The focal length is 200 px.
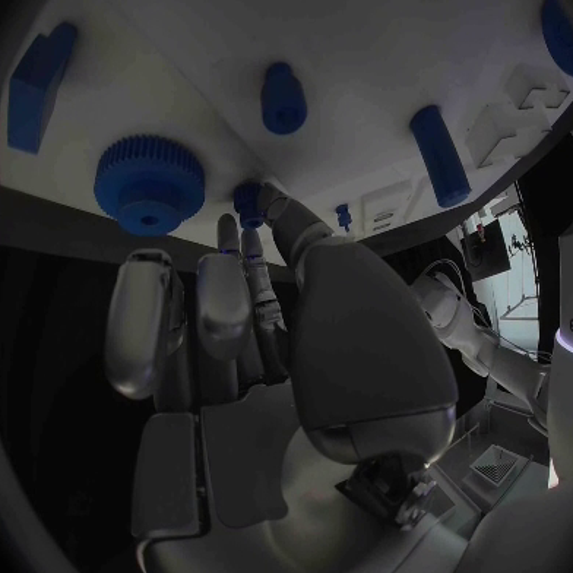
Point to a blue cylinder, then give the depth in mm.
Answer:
(439, 154), 60 mm

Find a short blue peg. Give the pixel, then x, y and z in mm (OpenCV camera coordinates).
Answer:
[282,97], at (-2, -40, 43)

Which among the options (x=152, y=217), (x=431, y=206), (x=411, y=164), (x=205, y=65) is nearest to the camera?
(x=205, y=65)

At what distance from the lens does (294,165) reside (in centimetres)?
9.1

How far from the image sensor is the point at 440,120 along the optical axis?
0.190ft

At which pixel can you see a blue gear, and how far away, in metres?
(149, 181), 0.073 metres

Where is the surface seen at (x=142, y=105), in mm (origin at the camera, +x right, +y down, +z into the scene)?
(-56, -53, 51)

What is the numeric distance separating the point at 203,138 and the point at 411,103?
0.09 metres

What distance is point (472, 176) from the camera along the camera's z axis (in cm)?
13.8

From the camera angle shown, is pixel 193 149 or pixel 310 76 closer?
pixel 310 76

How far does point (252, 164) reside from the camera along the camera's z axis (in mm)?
102

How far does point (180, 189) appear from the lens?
0.283 feet

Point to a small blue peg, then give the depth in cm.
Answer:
(253, 200), 11.5 cm

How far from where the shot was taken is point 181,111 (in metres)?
0.06

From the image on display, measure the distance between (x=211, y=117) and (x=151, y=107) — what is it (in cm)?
2.5

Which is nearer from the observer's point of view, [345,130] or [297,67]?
[297,67]

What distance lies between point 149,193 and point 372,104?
10.1 cm

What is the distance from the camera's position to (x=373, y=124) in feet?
0.23

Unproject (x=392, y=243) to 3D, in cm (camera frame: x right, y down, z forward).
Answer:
(26.5, -8.4, 44.3)

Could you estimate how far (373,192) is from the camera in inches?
6.40

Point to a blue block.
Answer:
(37,89)

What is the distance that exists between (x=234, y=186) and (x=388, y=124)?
0.09 m
